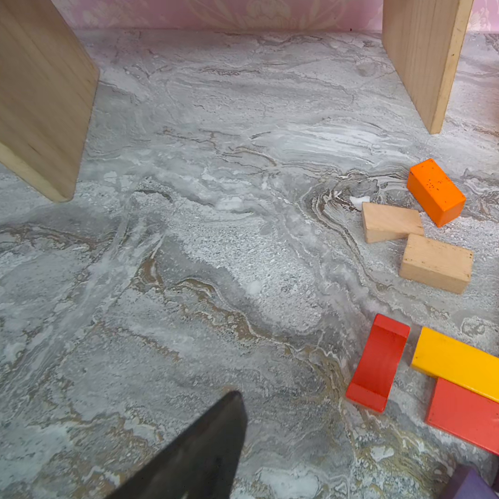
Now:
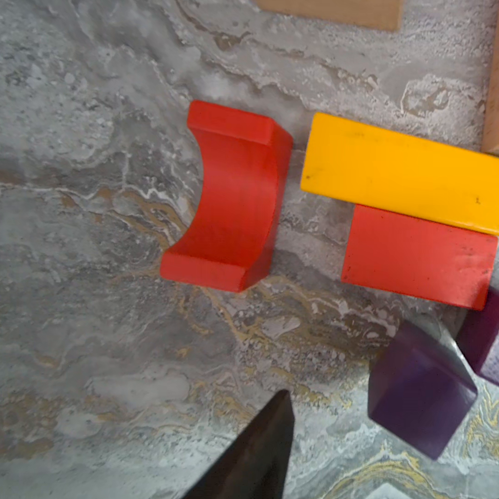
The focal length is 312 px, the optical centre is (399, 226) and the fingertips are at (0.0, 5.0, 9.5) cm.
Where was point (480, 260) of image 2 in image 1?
out of view
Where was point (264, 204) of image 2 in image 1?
[391, 369]
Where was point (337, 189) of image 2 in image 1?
[431, 368]
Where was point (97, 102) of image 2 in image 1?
[317, 304]
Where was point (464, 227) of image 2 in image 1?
[496, 401]
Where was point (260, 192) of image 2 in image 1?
[391, 362]
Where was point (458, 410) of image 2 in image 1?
out of view
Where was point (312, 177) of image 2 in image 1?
[418, 359]
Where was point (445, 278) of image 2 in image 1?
[486, 432]
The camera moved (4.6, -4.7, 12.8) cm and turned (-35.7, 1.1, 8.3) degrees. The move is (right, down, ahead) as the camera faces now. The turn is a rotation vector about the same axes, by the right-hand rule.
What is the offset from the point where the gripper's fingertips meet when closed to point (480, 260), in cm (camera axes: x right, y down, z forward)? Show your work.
Match in image 1: out of view, so can't triangulate
Depth ≈ 12.8 cm
Right of the camera = (x - centre x) · depth / focal length = (480 - 399) · 12.8 / 312 = 3.3 cm
Down from the camera = (y - centre y) · depth / focal length = (260 - 226) · 12.8 / 312 = 1.4 cm
Offset = (right, down, depth) - fingertips = (3.3, 1.4, 12.8) - (0.0, 5.0, 9.5) = (3.3, -3.6, 3.3) cm
Would closing now pinch that exact spot? no
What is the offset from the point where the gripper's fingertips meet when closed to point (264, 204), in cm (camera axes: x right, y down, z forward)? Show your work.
Match in image 1: (391, 369)
Lens distortion: small
Corrected for the turn = (391, 369) rotated by (35.7, -1.1, -8.3) degrees = (391, 166)
Shift in x = 391 - 264 = 127 px
Pixels from centre = 391 - 399 = -8 px
Depth = (focal length · move right - pixels from centre · move ahead) / shift = (312 · 4.6 - (-8) · 12.8) / 127 = (1435.2 - (-102.4)) / 127 = 1537.6 / 127 = 12.1 cm
Right of the camera = (x - centre x) · depth / focal length = (264 - 399) · 12.1 / 312 = -5.2 cm
Down from the camera = (y - centre y) · depth / focal length = (204 - 226) · 12.1 / 312 = -0.9 cm
Offset = (right, down, depth) - fingertips = (-5.2, -0.9, 12.1) - (0.0, 5.0, 9.5) = (-5.2, -5.9, 2.6) cm
Would closing now pinch that exact spot? no
